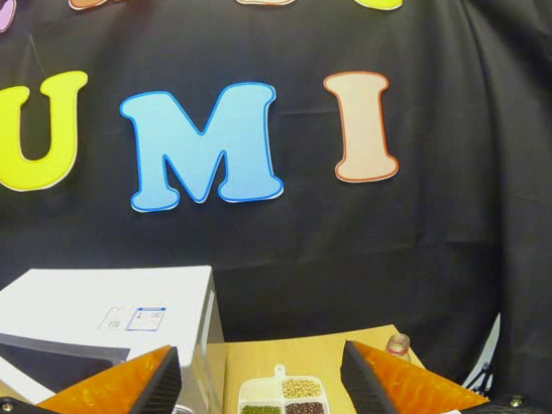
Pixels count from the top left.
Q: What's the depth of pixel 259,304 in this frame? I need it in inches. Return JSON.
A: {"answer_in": 29.1}
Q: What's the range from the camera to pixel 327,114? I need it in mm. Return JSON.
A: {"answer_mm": 704}
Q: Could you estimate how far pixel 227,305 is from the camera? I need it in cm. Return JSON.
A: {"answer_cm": 72.9}
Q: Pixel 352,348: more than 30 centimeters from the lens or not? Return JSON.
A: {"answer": false}
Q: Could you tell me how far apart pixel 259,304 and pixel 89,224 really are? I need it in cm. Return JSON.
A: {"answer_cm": 45.8}
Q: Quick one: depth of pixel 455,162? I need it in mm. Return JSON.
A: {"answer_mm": 716}
